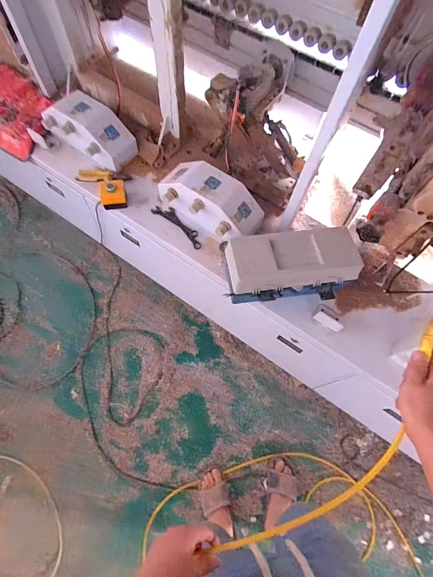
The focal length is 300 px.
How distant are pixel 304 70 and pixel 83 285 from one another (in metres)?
1.27

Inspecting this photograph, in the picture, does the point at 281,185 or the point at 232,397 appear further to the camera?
the point at 232,397

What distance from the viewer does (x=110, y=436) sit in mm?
1268

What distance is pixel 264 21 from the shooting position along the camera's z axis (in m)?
0.95

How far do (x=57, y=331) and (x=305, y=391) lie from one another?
117.4 centimetres

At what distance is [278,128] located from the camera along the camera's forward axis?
41.83 inches

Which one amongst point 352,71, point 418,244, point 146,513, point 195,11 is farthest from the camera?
point 146,513

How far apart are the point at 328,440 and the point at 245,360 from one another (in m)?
0.49

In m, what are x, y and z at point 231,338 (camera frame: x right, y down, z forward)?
(0.070, 0.237, 1.433)

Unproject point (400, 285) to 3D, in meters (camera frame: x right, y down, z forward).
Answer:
(0.585, -0.011, 0.971)

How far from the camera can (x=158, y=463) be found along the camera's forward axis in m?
1.25

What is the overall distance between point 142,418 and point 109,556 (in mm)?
471

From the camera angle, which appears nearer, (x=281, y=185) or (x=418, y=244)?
(x=418, y=244)

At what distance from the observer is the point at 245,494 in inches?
47.36

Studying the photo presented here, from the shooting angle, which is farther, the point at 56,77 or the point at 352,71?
the point at 56,77

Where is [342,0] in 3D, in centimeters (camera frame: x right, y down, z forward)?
(33.6, -76.8, 81.2)

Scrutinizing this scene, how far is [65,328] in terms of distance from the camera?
1.43 m

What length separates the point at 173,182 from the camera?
0.95 m

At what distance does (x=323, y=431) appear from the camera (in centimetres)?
132.5

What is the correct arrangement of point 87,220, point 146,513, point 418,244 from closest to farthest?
point 418,244 → point 146,513 → point 87,220

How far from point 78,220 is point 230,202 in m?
0.90

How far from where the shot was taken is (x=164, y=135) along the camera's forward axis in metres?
1.11

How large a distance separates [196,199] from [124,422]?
3.192 ft
